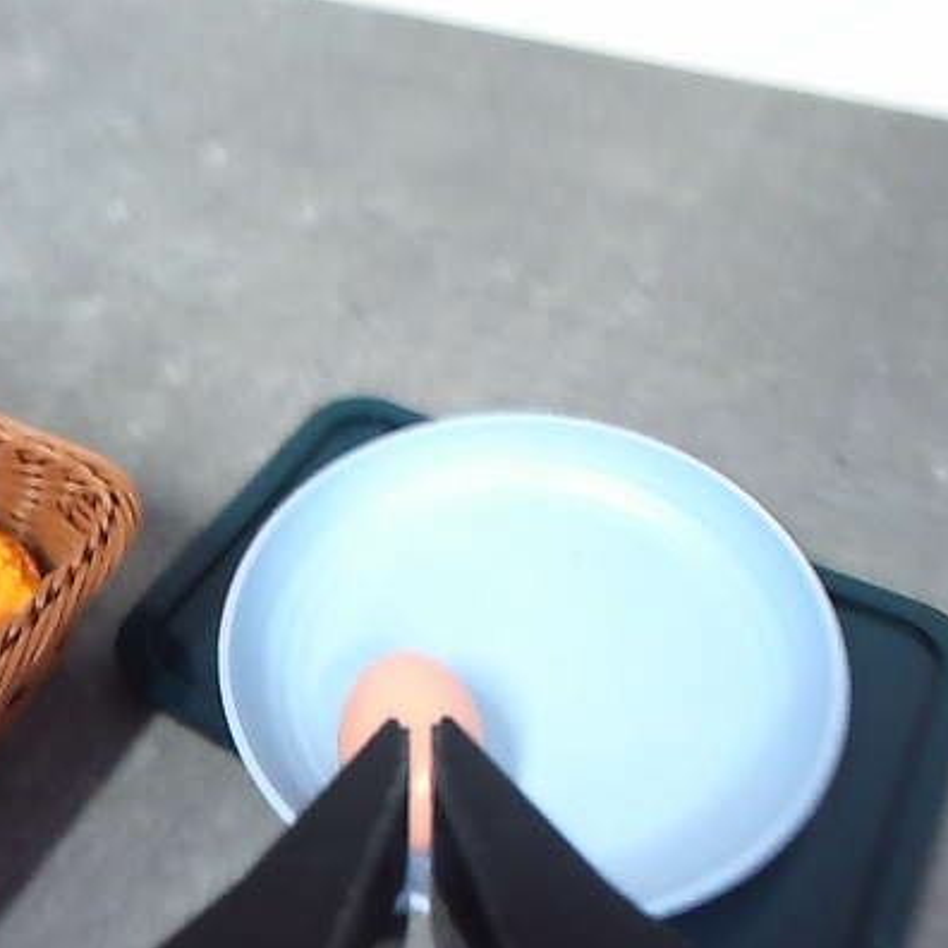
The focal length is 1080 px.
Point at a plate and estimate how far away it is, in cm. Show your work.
Pixel: (637, 626)
Opposite edges: (237, 569), (847, 724)
Size in the image = √((847 - 237)² + (724 - 569)²) = 629 px
Real size ≈ 20.0 cm
Distance = focal length · real size / size in the image = 1080 · 20.0 / 629 = 34.3 cm
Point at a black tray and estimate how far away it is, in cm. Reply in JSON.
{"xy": [807, 934], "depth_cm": 30.8}
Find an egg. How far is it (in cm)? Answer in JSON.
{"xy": [412, 690], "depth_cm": 32.2}
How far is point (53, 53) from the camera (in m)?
0.697
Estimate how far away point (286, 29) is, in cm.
70.6
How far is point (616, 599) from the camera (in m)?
0.384
